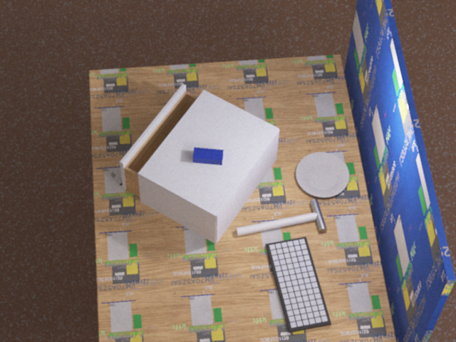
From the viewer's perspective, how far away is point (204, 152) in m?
3.289

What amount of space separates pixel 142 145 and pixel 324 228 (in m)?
0.627

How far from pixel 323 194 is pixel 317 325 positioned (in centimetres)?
45.4

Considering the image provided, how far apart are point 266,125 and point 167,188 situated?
38.4cm

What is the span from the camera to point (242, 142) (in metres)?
3.347

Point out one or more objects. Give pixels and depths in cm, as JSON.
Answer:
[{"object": "plate", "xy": [322, 174], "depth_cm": 348.8}, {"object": "hammer", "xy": [288, 221], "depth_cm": 336.9}]

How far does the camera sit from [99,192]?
135.36 inches

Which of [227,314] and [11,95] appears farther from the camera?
[11,95]

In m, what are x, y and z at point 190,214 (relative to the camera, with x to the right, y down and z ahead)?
(-0.114, 0.134, 3.292)

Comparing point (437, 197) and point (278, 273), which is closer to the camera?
point (278, 273)

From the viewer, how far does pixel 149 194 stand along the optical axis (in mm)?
3345

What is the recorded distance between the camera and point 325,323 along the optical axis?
3197 millimetres

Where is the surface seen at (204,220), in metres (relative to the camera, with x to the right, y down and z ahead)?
(-0.073, 0.150, 3.270)

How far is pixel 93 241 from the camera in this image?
4080 mm

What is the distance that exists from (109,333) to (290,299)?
1.800 ft

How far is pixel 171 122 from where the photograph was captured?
11.452ft

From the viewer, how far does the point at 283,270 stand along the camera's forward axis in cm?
328.8

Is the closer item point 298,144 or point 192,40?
point 298,144
